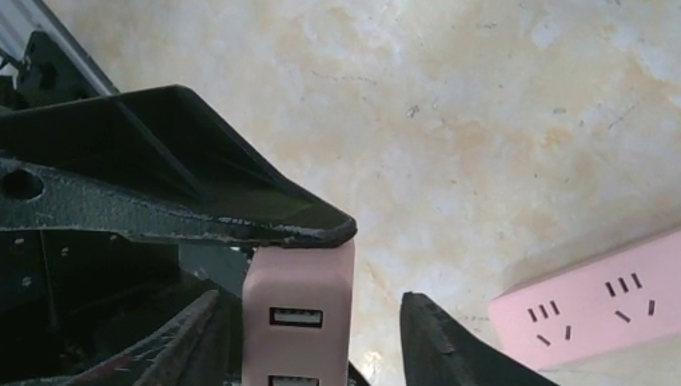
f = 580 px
Q: Pick the farther one: pixel column 158, row 205 or pixel column 594, row 24.
A: pixel column 594, row 24
Q: How far is the plug at column 297, row 337 from me, looking through this camera?
A: 13.3 cm
Q: Of pixel column 401, row 253 and pixel column 251, row 331, which is a longer way from the camera?
A: pixel column 401, row 253
